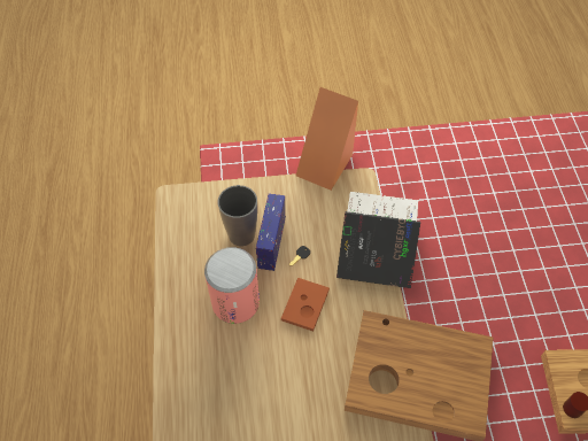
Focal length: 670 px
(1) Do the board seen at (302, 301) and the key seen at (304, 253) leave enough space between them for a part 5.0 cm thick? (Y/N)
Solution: N
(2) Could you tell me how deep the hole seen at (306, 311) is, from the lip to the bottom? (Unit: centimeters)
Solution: around 0.5 cm
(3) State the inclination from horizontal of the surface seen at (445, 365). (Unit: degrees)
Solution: around 0°
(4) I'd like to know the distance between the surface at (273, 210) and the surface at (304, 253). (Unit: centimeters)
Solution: around 8.9 cm
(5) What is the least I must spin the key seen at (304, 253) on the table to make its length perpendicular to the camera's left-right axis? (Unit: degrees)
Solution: around 43°
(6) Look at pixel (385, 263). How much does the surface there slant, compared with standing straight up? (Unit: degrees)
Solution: around 47°
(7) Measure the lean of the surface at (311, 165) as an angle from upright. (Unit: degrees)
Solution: around 33°
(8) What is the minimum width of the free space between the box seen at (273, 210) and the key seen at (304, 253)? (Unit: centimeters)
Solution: around 2.2 cm
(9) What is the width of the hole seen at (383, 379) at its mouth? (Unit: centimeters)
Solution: around 4.3 cm
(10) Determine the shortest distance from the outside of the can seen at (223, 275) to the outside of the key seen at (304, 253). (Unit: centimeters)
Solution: around 7.0 cm
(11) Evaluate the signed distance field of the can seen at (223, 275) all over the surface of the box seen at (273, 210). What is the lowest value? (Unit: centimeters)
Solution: around 3.2 cm
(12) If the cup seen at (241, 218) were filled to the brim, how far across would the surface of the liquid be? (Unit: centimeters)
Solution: around 5.7 cm
